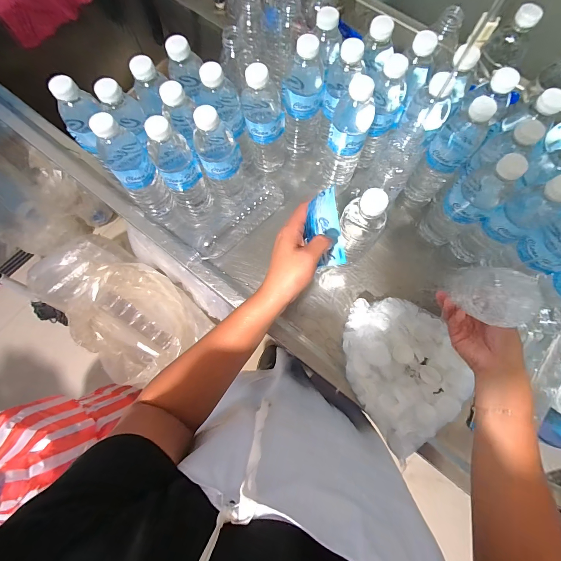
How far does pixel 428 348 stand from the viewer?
0.47 metres

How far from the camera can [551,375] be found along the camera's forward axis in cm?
47.8

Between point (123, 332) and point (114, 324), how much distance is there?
0.172 feet

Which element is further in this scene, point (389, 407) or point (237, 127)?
point (237, 127)

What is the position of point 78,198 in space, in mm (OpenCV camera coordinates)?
(-852, -345, 1213)

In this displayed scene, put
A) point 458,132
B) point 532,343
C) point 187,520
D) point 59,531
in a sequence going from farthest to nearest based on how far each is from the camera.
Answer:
point 532,343, point 458,132, point 187,520, point 59,531

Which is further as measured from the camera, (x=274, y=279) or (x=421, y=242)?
(x=421, y=242)

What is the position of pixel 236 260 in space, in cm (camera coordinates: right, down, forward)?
(-8.6, -4.0, 55.9)

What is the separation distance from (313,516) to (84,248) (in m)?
1.11

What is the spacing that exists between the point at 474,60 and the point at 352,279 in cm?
35.3

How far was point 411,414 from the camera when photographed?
423 millimetres

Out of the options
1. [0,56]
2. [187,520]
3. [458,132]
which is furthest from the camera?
[0,56]

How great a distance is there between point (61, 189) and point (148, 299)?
0.58 metres

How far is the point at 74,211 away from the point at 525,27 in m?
1.50

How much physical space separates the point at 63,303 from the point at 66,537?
1149 mm

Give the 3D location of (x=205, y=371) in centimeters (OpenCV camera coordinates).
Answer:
(-8.7, 10.6, 33.5)

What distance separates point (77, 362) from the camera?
4.274 feet

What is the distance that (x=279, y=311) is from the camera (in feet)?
1.07

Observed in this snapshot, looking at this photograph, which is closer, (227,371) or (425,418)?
(227,371)

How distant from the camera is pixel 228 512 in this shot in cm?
19.0

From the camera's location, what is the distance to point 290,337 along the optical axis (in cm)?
50.6

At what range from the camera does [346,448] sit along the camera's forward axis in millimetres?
309

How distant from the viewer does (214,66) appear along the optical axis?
389mm
